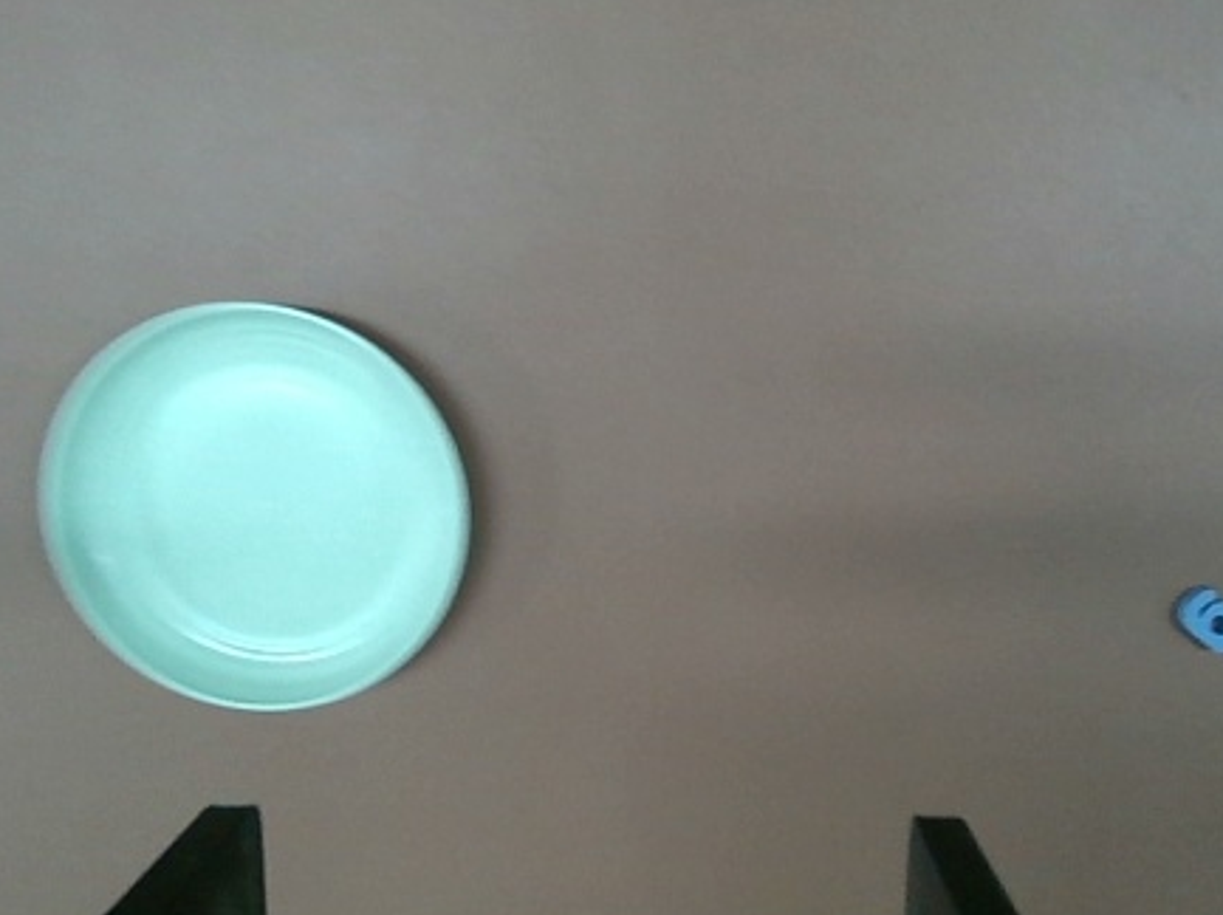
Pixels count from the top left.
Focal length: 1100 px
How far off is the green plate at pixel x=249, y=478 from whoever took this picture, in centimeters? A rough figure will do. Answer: Roughly 54 cm
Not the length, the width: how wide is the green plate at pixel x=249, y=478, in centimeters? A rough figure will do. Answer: Roughly 20 cm
